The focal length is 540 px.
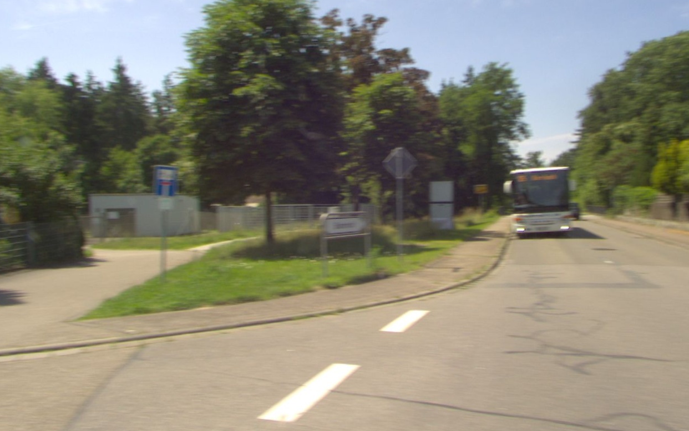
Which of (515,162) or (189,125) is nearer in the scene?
(189,125)

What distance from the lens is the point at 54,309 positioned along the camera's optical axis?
938cm

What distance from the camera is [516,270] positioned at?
13088 millimetres

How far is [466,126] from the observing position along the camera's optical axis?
6364 cm

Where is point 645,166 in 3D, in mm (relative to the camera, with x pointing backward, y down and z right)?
(-40794, -3642, 22939)

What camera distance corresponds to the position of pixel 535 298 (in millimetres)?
9097

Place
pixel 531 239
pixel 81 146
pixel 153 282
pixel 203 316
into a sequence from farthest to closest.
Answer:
pixel 81 146
pixel 531 239
pixel 153 282
pixel 203 316

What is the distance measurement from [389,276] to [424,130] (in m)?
17.4

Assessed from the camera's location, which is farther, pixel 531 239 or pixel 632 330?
pixel 531 239

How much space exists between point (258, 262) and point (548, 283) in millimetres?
8359

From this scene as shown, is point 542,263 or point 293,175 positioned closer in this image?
point 542,263

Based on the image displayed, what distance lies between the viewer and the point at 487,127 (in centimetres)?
6410

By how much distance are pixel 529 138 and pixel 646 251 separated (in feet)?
160

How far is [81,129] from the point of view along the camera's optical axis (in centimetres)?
7025

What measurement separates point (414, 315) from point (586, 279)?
213 inches

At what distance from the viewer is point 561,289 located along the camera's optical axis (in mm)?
9911

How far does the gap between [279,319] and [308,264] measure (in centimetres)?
694

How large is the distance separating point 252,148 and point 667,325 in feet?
47.1

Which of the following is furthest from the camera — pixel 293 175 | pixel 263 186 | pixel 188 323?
pixel 263 186

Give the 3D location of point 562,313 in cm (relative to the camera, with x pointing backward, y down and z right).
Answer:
(-753, 133, 306)

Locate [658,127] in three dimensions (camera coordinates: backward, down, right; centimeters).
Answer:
(-4361, -686, 2559)

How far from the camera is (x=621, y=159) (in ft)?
149

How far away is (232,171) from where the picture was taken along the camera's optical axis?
18896mm
